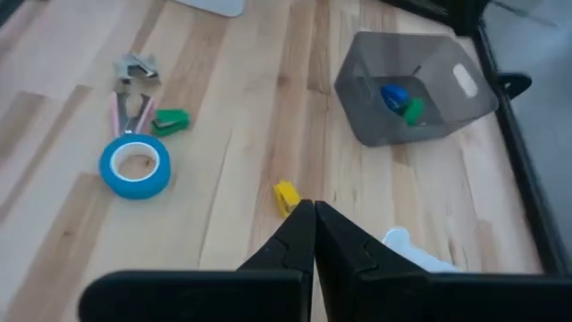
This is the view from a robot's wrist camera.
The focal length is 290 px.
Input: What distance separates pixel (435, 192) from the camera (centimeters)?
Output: 40.0 cm
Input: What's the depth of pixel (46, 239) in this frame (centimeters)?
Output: 25.2 cm
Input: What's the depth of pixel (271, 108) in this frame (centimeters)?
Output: 38.5 cm
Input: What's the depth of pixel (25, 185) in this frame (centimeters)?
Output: 26.6 cm
